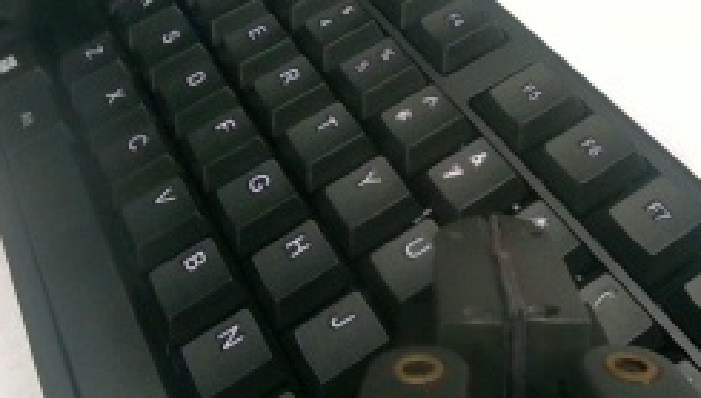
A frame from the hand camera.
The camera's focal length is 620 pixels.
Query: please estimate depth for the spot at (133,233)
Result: Roughly 13.5 cm
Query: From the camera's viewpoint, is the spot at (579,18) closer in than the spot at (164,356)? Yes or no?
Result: No
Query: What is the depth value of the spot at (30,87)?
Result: Roughly 17.1 cm
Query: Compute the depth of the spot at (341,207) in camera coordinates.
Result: Roughly 12.5 cm
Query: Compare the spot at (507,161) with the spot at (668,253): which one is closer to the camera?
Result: The spot at (668,253)
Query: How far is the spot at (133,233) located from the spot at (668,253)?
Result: Roughly 10.5 cm
